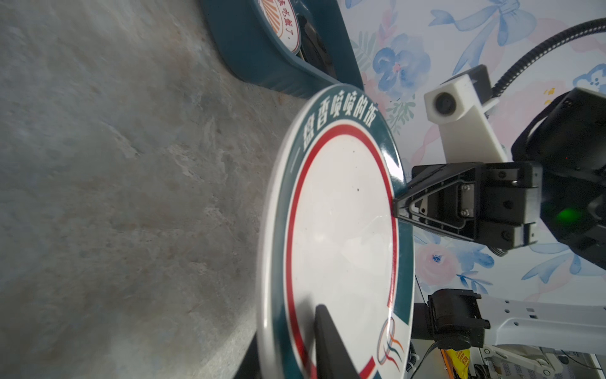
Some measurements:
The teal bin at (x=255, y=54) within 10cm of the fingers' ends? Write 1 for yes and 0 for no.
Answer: 0
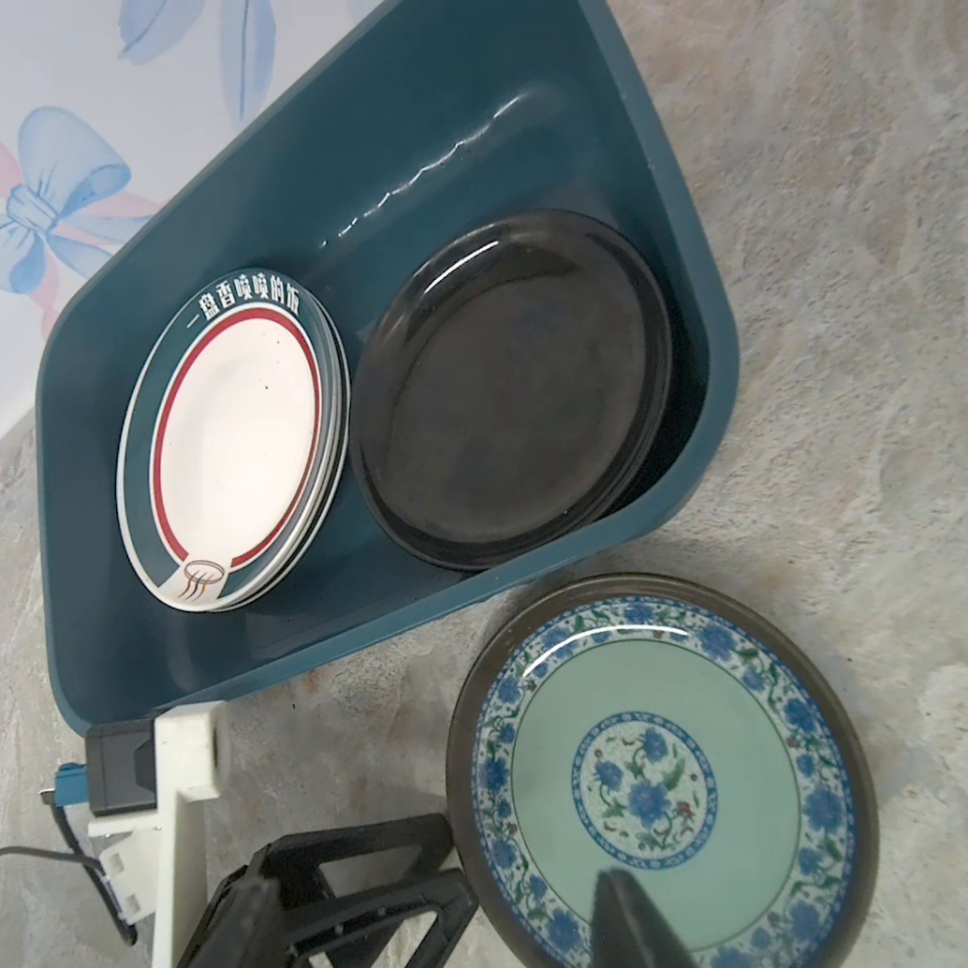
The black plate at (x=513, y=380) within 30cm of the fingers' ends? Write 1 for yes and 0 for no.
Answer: 1
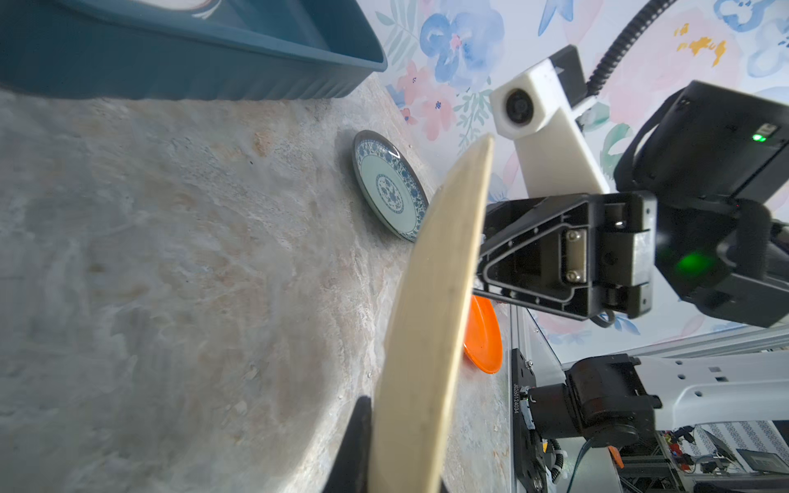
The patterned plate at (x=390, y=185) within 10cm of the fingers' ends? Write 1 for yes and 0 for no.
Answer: 0
